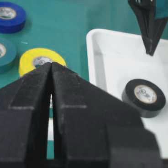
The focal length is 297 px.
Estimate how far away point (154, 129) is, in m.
0.46
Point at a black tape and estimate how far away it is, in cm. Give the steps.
Location: (130, 96)
Opposite edges: (127, 82), (159, 110)
Apparent size = √((159 − 127)² + (110 − 82)²) = 43 px
Actual size ≈ 6.4 cm
Distance from the camera = focal length × actual size / apparent size = 297 × 6.4 / 43 = 44.2 cm
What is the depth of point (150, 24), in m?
0.38
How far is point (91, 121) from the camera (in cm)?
6.5
